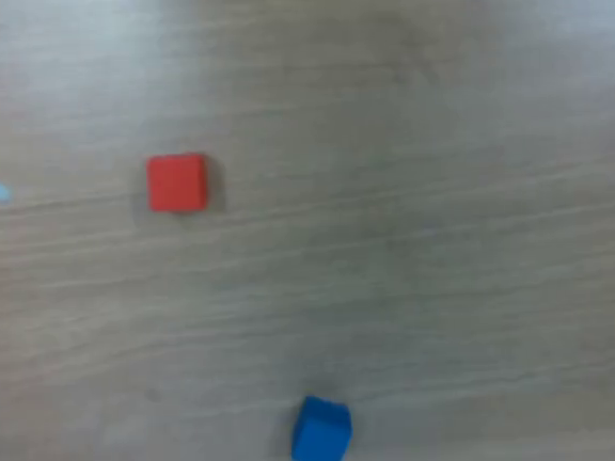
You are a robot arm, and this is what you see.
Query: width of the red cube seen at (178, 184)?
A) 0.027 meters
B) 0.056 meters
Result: A
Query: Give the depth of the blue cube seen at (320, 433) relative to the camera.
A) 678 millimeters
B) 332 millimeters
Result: B
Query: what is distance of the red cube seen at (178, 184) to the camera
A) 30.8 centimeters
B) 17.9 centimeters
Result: A
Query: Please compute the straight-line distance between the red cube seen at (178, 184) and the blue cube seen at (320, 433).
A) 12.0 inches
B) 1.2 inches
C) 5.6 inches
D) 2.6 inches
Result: C
